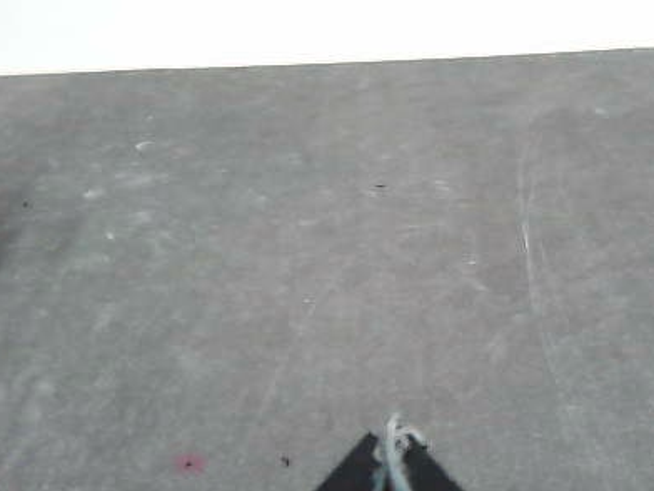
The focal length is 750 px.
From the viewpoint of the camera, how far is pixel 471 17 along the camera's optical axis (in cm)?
71.3

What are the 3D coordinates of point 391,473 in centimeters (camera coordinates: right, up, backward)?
(0.9, -3.3, -10.7)

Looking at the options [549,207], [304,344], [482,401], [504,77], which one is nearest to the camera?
[482,401]

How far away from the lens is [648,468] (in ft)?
0.885

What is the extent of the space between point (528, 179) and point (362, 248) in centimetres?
13.8

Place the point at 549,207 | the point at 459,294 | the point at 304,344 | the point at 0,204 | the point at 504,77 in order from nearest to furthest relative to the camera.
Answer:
the point at 304,344, the point at 459,294, the point at 549,207, the point at 0,204, the point at 504,77

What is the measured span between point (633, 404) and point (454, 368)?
3.03 inches

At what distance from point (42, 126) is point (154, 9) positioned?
6.32 inches

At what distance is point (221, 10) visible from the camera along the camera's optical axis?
711mm

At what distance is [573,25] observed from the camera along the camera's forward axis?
71.5 cm

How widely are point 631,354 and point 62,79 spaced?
0.589 m

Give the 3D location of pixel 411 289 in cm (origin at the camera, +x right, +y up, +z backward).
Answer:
(4.4, -2.3, -38.7)

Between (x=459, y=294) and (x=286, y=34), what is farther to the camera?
(x=286, y=34)

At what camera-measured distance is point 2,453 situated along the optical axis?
0.994ft

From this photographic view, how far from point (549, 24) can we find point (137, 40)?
1.256ft

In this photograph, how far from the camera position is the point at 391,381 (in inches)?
12.77

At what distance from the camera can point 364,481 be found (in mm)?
103

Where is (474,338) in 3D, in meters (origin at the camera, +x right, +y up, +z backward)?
(0.070, -0.044, -0.348)

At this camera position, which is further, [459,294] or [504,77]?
[504,77]

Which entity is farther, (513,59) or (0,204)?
(513,59)

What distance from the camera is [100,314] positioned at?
0.385 meters

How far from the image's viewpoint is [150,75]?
73.3 cm

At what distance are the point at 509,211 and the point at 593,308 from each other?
0.110 metres
